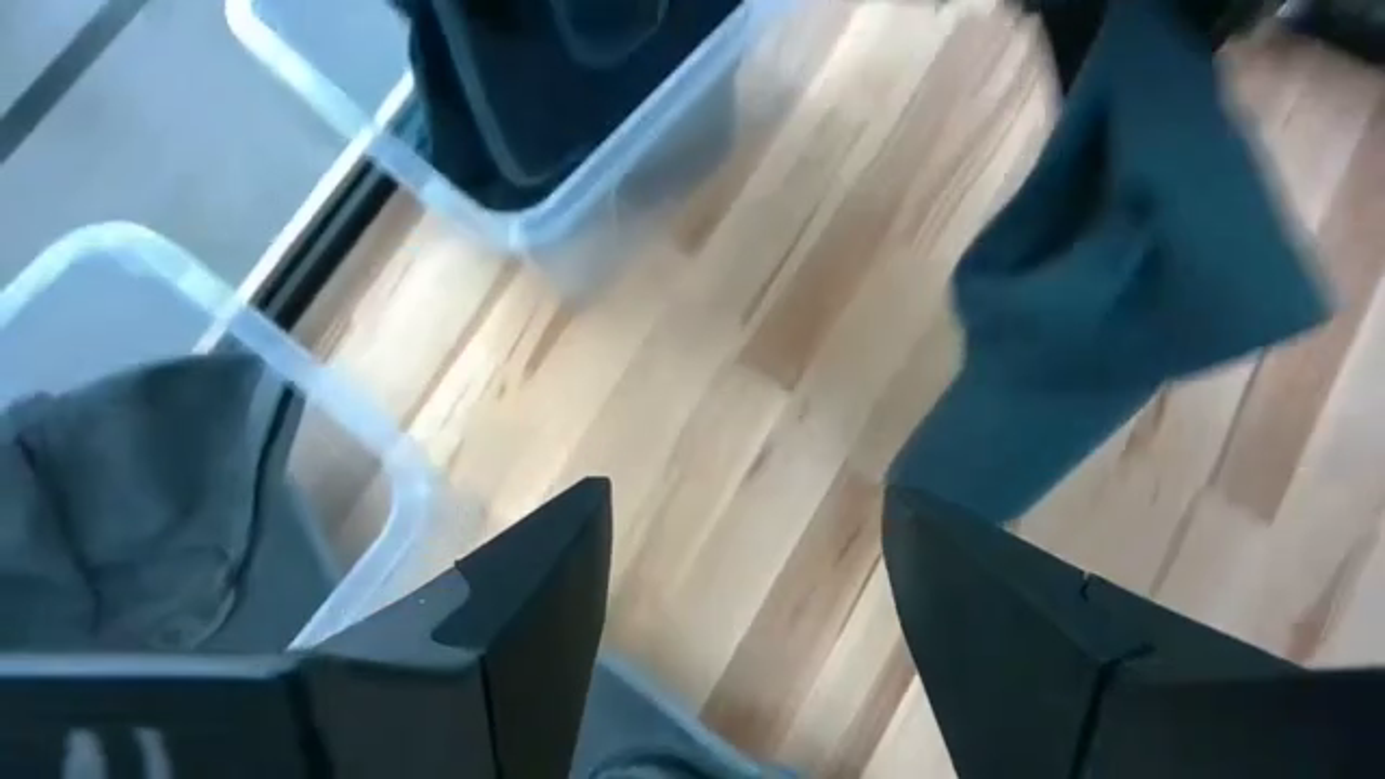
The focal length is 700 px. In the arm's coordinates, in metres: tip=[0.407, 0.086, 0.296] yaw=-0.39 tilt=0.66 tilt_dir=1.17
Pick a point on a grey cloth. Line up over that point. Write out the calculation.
Grey cloth: pixel (137, 477)
Spot straight below the gripper: (715, 593)
Error right in the picture: about -0.270 m
Error up in the picture: about 0.049 m
Picture right, in the arm's axes = (cos(yaw), sin(yaw)) = (cos(-0.39), sin(-0.39)) = (0.925, -0.380)
Picture up, in the arm's axes = (-sin(yaw), cos(yaw)) = (0.380, 0.925)
Move = error right * picture right + error up * picture up = -0.270 * (0.925, -0.380) + 0.049 * (0.380, 0.925) = (-0.231, 0.148) m
New position = tip + move = (0.407, 0.086) + (-0.231, 0.148) = (0.176, 0.234) m
Length of the move = sqrt((-0.231)^2 + 0.148^2) = 0.274 m
Already lined up (within 0.02 m)? 0.274 >= 0.02, so no
